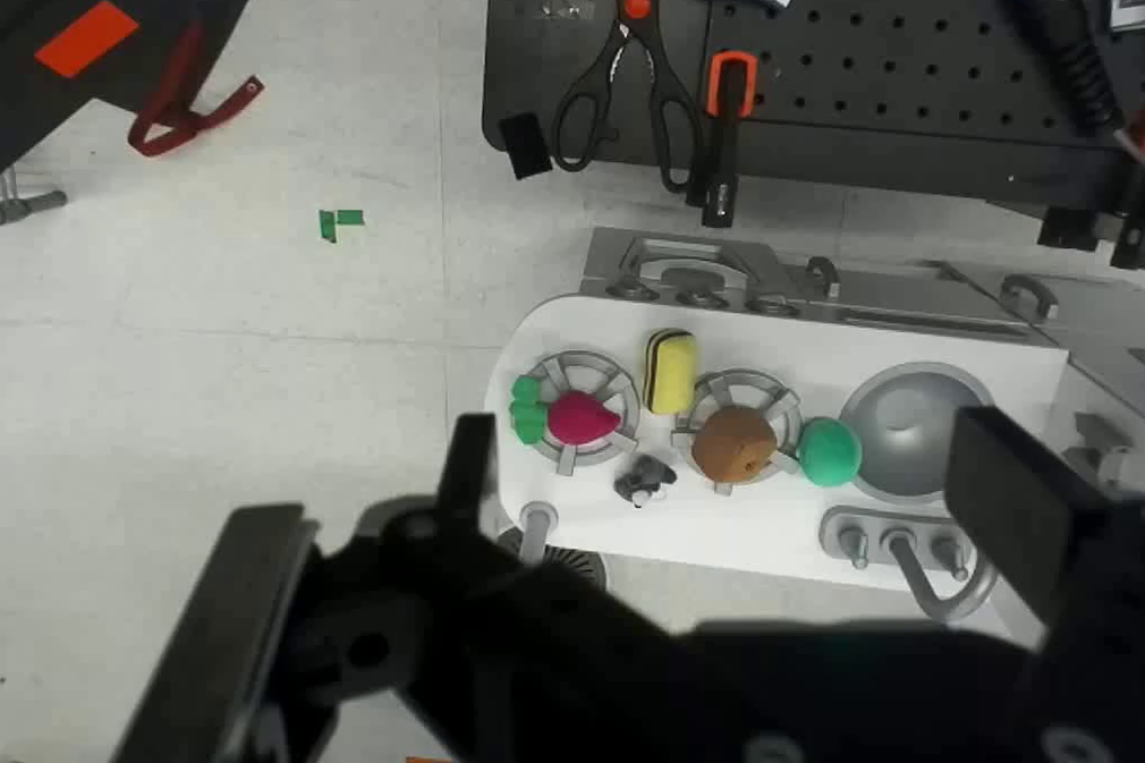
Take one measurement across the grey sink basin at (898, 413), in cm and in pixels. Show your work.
Actual size ≈ 16.6 cm
Endpoints: (868, 494), (940, 364)
Size in the image = √((940 - 868)² + (494 - 364)²) = 149 px
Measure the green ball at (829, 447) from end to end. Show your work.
Actual size ≈ 7.1 cm
Endpoints: (829, 418), (829, 485)
Size in the image = 485 - 418 = 67 px
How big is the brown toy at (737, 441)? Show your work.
Actual size ≈ 8.4 cm
Endpoints: (703, 470), (765, 419)
Size in the image = √((765 - 703)² + (470 - 419)²) = 80 px
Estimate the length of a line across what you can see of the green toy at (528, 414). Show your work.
Actual size ≈ 7.4 cm
Endpoints: (528, 375), (528, 444)
Size in the image = 444 - 375 = 69 px
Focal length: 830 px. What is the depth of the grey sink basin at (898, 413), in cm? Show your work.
Depth = focal length × actual size / size in the image = 830 × 16.6 / 149 = 92.5 cm
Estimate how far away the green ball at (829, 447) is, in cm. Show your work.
Depth = focal length × actual size / size in the image = 830 × 7.1 / 67 = 88.0 cm
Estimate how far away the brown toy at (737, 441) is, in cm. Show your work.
Depth = focal length × actual size / size in the image = 830 × 8.4 / 80 = 87.2 cm
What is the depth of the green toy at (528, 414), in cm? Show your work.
Depth = focal length × actual size / size in the image = 830 × 7.4 / 69 = 89.0 cm
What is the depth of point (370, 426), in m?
1.47
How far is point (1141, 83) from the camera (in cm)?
49.2
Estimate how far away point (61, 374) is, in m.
1.48
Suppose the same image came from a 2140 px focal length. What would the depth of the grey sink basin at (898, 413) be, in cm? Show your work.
Depth = focal length × actual size / size in the image = 2140 × 16.6 / 149 = 238.4 cm
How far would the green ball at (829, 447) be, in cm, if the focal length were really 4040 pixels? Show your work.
Depth = focal length × actual size / size in the image = 4040 × 7.1 / 67 = 428.1 cm
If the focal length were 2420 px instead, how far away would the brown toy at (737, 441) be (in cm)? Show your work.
Depth = focal length × actual size / size in the image = 2420 × 8.4 / 80 = 254.1 cm
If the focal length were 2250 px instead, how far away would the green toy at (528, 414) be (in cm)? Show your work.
Depth = focal length × actual size / size in the image = 2250 × 7.4 / 69 = 241.3 cm
